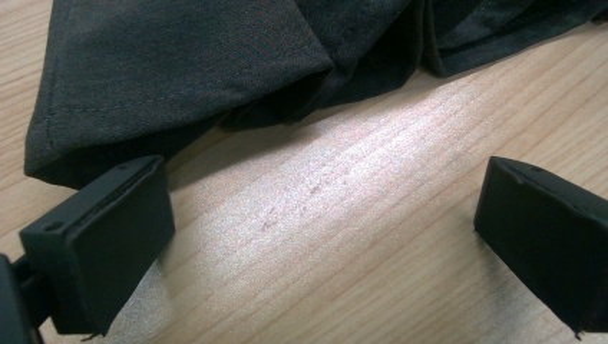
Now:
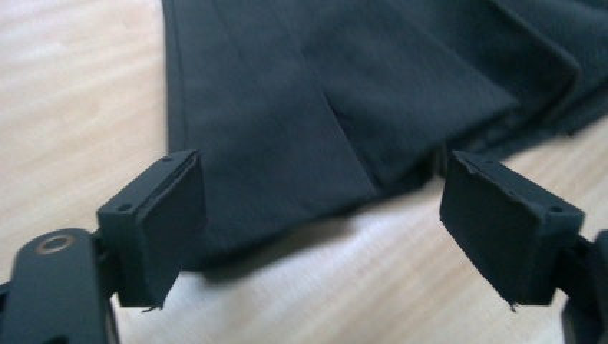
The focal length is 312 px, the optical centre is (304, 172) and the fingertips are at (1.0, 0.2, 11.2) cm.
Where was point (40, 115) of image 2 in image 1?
out of view
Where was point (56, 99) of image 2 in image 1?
out of view
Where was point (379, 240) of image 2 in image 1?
[343, 146]
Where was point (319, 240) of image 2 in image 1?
[259, 150]
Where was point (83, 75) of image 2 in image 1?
out of view
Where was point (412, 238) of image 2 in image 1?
[389, 144]
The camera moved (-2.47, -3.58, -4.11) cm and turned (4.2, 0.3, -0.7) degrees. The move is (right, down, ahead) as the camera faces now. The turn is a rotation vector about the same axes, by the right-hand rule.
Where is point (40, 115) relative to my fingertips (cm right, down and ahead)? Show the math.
Same point in image 1: out of view, so can't triangulate
Estimated depth ≈ 18.1 cm
Right of the camera = (x - centre x) * depth / focal length = (40 - 304) * 18.1 / 312 = -15.3 cm
Down from the camera = (y - centre y) * depth / focal length = (115 - 172) * 18.1 / 312 = -3.3 cm
Offset = (right, down, depth) - fingertips = (-15.3, -3.3, 18.1) - (1.0, 0.2, 11.2) = (-16.3, -3.5, 6.9) cm
Would the fingertips close on that exact spot? no
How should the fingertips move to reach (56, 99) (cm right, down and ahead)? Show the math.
Same point in image 1: out of view, so can't triangulate
Estimated depth ≈ 18.6 cm
Right of the camera = (x - centre x) * depth / focal length = (56 - 304) * 18.6 / 312 = -14.8 cm
Down from the camera = (y - centre y) * depth / focal length = (99 - 172) * 18.6 / 312 = -4.4 cm
Offset = (right, down, depth) - fingertips = (-14.8, -4.4, 18.6) - (1.0, 0.2, 11.2) = (-15.8, -4.6, 7.4) cm
Would the fingertips close on that exact spot? no
